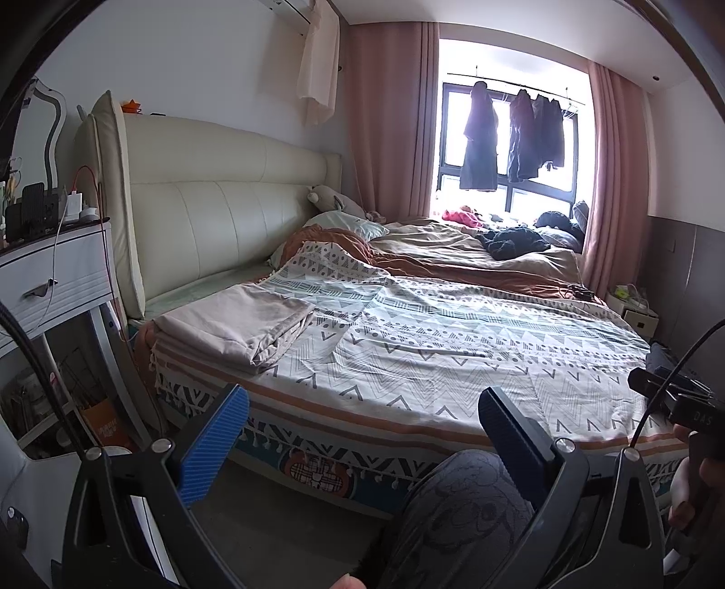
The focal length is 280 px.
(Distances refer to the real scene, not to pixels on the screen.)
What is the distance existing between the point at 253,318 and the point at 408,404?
1.371 ft

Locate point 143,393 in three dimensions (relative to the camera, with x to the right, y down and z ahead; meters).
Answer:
(-0.577, 0.230, 0.550)

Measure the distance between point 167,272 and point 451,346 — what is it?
2.829ft

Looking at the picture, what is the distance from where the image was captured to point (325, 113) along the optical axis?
59.26 inches

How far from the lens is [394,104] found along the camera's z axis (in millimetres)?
1617

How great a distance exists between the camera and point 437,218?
194.4cm

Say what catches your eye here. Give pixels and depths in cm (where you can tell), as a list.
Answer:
- window [504, 134]
- white nightstand [58, 272]
- cream headboard [218, 191]: 91.6 cm

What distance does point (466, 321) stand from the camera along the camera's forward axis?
2.626 ft

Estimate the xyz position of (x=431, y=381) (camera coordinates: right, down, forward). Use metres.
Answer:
(0.131, 0.138, 0.495)

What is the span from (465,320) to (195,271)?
913mm

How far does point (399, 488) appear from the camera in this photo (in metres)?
0.419

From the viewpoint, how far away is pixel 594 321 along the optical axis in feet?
2.735

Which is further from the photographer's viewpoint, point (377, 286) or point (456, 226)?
point (456, 226)

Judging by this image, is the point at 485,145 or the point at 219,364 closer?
the point at 219,364

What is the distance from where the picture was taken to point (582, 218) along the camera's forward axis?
1534mm

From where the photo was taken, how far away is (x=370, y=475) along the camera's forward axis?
1.411 feet

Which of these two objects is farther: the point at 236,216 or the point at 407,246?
the point at 407,246

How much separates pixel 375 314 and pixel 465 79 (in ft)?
8.739
